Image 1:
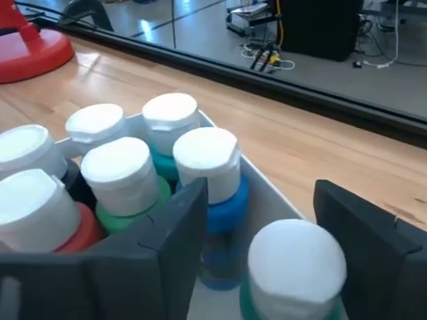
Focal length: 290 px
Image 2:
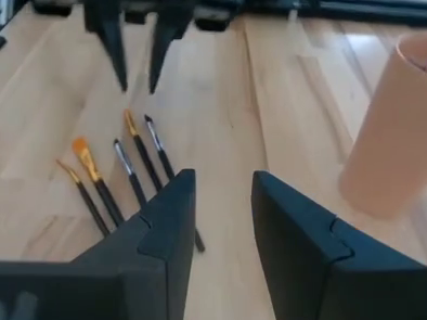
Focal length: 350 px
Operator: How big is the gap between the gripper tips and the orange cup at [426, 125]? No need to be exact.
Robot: Approximately 176 millimetres
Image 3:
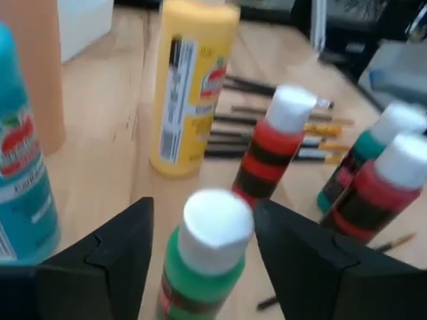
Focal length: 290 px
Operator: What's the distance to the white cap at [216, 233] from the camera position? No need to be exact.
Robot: Approximately 102 millimetres
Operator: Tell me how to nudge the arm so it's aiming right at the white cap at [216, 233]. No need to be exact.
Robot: 3 millimetres to the right, then 3 millimetres down
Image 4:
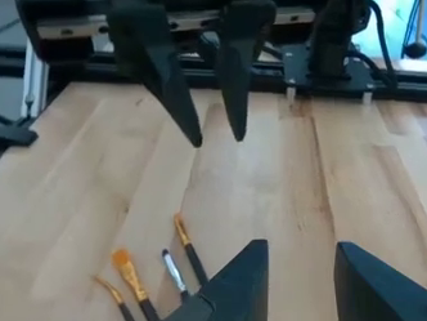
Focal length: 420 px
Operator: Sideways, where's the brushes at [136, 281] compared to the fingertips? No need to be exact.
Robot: 108 millimetres to the left
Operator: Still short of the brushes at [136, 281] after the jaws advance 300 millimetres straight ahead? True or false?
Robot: False
